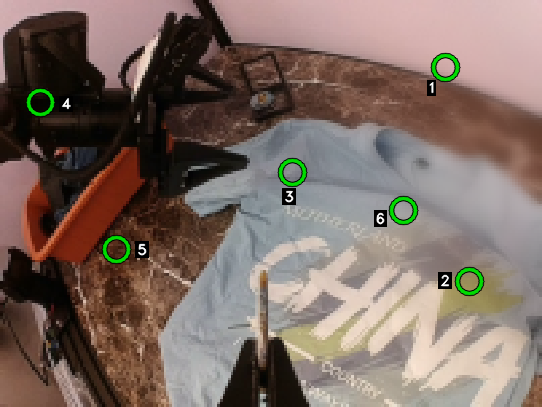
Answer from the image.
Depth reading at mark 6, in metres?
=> 0.282 metres from the camera.
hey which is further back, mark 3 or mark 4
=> That's mark 3.
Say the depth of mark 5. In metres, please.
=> Approximately 0.475 metres.
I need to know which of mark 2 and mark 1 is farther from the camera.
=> Mark 1 is more distant.
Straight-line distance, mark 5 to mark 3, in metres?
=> Somewhere around 0.340 metres.
